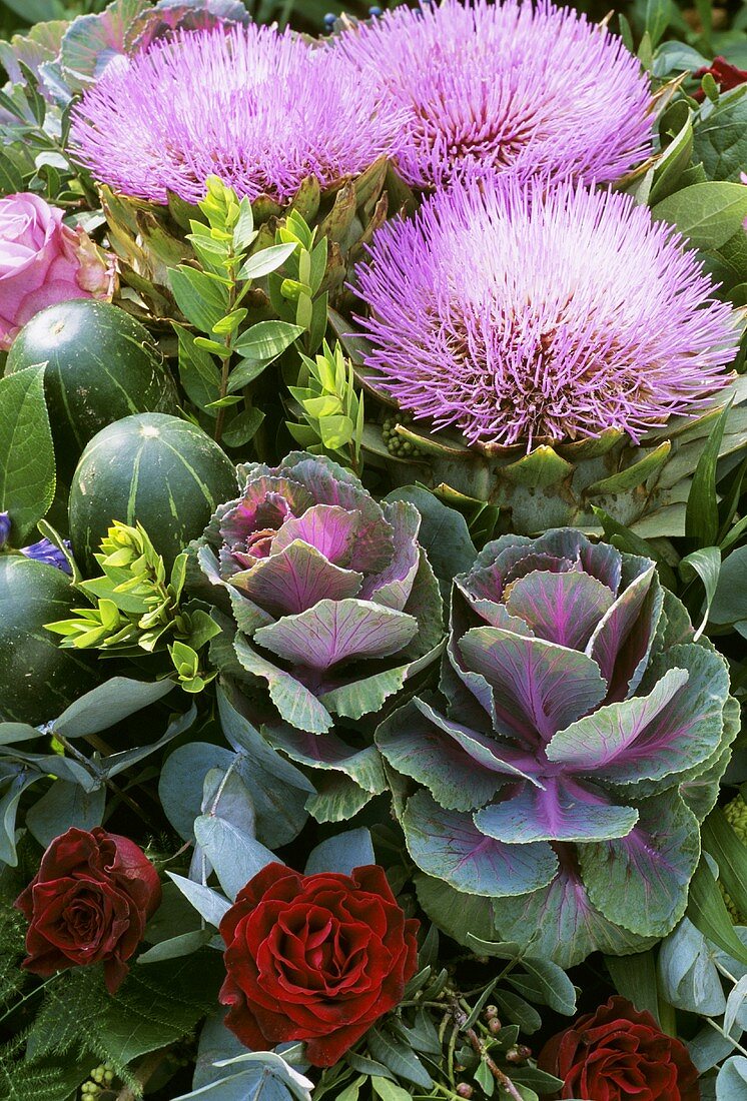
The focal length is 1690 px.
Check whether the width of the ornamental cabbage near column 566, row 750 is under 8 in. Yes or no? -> yes
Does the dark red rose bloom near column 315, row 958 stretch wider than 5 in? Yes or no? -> no
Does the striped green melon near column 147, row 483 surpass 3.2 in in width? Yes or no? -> no
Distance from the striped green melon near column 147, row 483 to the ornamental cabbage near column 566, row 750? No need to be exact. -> 7 in
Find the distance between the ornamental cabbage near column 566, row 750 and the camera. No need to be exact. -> 23 in
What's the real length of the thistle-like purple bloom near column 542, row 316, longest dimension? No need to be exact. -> 6 in
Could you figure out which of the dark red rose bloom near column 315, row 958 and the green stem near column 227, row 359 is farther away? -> the green stem
